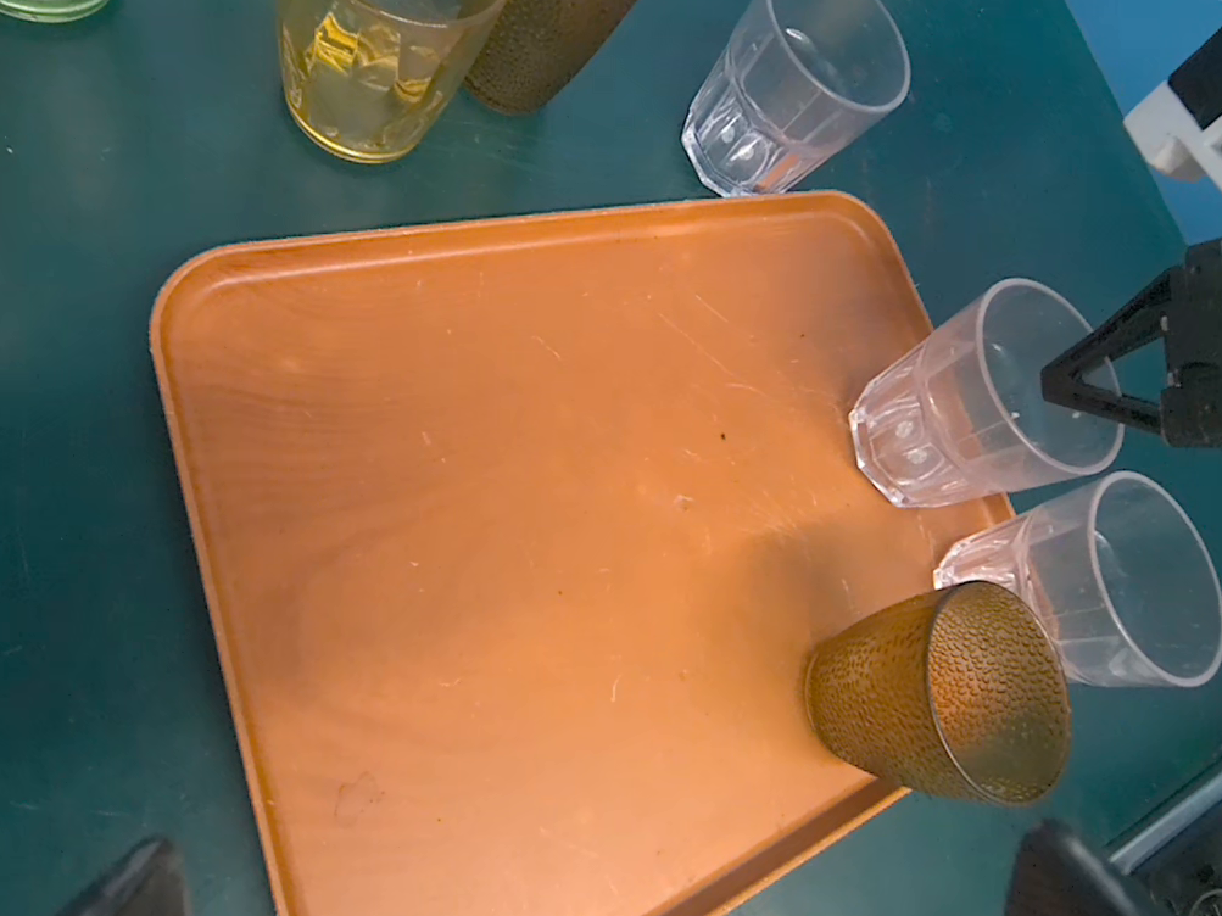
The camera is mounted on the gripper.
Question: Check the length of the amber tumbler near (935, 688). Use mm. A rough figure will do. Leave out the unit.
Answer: 92

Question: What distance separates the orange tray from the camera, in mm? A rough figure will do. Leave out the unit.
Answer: 323

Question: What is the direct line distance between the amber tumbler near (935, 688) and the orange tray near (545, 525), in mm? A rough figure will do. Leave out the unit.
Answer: 152

